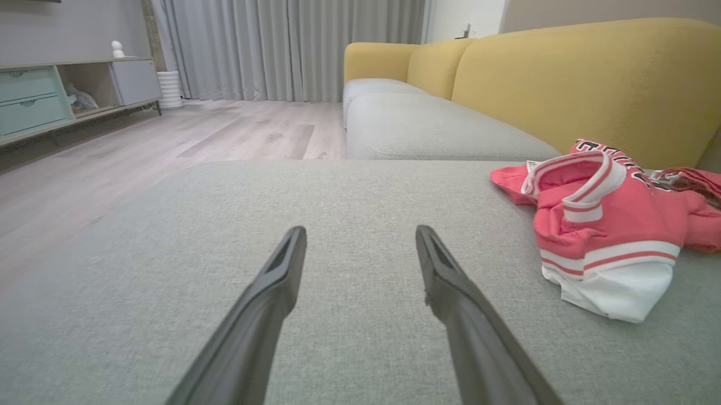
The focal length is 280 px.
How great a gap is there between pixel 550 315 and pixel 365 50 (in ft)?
9.533

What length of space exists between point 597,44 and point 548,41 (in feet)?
0.686

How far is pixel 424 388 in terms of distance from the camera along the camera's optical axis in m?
0.162

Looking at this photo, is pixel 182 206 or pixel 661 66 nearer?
pixel 182 206

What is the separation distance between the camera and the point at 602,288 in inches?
7.72

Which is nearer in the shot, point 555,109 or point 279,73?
point 555,109

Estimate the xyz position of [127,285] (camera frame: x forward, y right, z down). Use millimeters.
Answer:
(217, -190, 58)

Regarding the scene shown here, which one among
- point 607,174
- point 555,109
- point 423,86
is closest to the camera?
point 607,174

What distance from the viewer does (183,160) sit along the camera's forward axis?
153.4cm

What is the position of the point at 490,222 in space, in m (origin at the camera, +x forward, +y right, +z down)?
(0.294, 0.140, 0.008)

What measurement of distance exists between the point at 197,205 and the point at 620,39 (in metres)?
0.970

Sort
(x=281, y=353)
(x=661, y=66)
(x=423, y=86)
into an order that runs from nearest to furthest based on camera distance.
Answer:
(x=281, y=353)
(x=661, y=66)
(x=423, y=86)

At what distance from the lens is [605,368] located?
6.79 inches

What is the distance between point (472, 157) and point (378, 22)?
3.335 meters

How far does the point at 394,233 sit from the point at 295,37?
3.747 meters

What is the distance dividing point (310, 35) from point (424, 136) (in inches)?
128.78

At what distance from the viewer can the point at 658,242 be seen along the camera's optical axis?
20.8 centimetres

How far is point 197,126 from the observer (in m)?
2.210

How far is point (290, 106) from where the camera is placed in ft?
10.563

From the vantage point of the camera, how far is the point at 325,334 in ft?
0.610

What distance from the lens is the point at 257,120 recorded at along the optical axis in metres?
2.484

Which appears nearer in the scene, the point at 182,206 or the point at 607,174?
the point at 607,174

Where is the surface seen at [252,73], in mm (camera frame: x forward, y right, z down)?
(3396, -1343, -1773)
